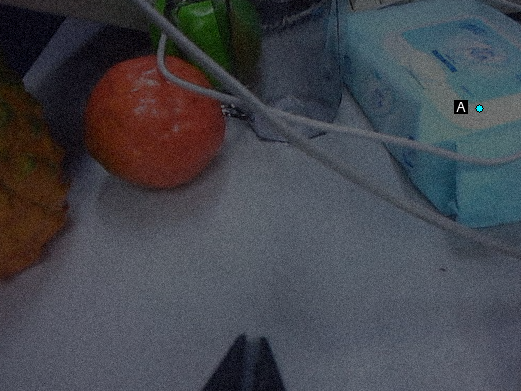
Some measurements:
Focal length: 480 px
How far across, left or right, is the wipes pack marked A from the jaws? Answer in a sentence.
To line the gripper up with the wipes pack marked A, it needs to move 10.7 centimetres to the right.

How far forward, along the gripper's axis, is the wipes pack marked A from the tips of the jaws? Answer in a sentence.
Along where the gripper points, the separation between its tips and the wipes pack marked A is 17.8 centimetres.

